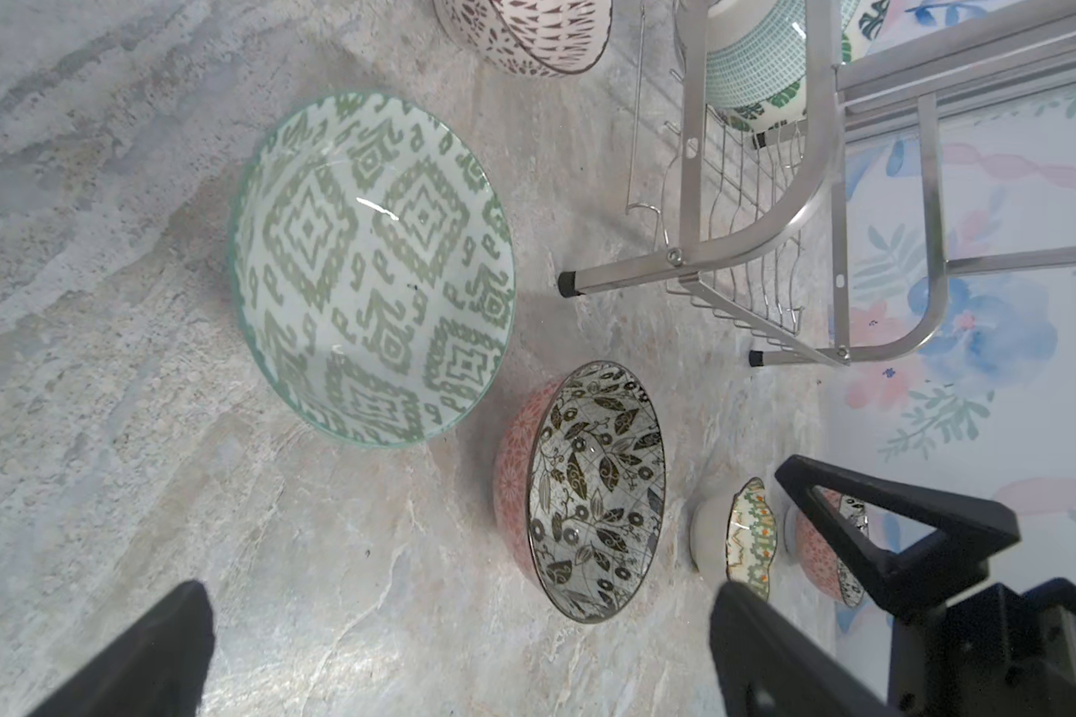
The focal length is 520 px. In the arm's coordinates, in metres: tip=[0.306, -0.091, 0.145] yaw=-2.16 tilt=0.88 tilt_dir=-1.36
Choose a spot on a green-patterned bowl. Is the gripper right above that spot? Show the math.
Green-patterned bowl: pixel (372, 268)
Going straight down, the gripper lands at: (227, 490)
Error right in the image ≈ 0.055 m
Error up in the image ≈ 0.086 m
Image right, in the arm's axes = (cos(yaw), sin(yaw)) = (cos(-2.16), sin(-2.16)) = (-0.556, -0.831)
Image up, in the arm's axes = (-sin(yaw), cos(yaw)) = (0.831, -0.556)
Move = error right · image right + error up · image up = 0.055 · (-0.556, -0.831) + 0.086 · (0.831, -0.556) = (0.041, -0.094) m
Target = tip + move = (0.306, -0.091) + (0.041, -0.094) = (0.347, -0.185) m
Distance to move = √(0.041² + (-0.094)²) = 0.103 m
Lined up (within 0.02 m)? 0.103 ≥ 0.02, so no
